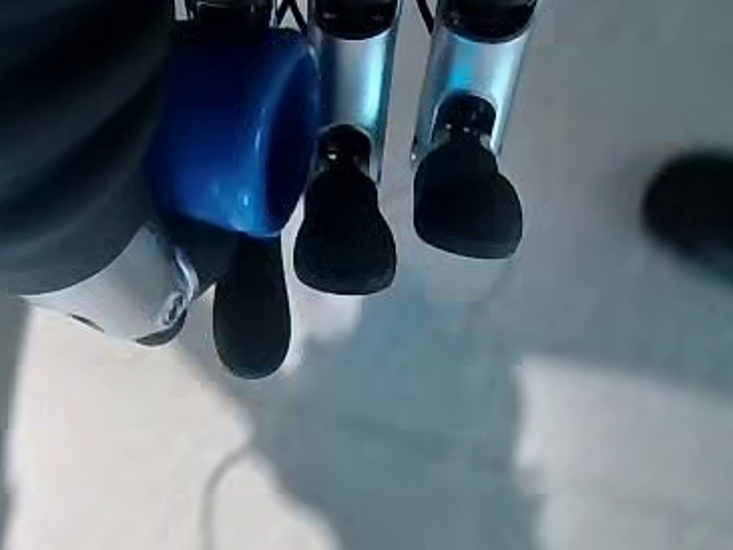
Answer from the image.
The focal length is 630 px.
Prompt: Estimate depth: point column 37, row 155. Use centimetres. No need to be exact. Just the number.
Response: 6

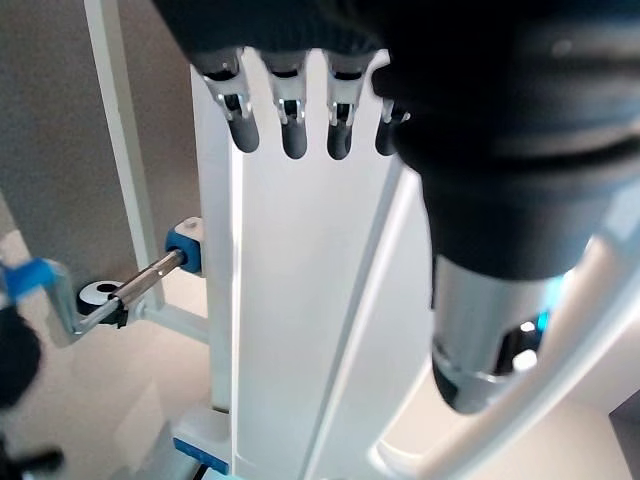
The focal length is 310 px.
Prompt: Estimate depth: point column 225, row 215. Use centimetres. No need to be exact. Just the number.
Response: 28

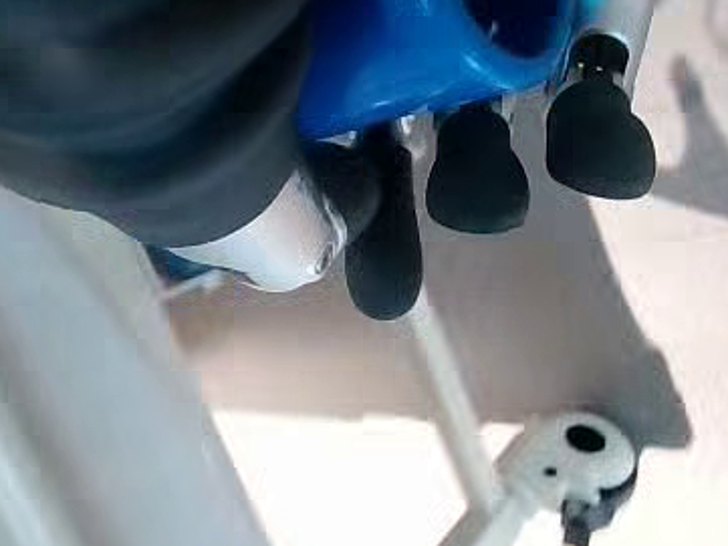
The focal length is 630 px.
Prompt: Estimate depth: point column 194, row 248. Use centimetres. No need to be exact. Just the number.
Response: 9

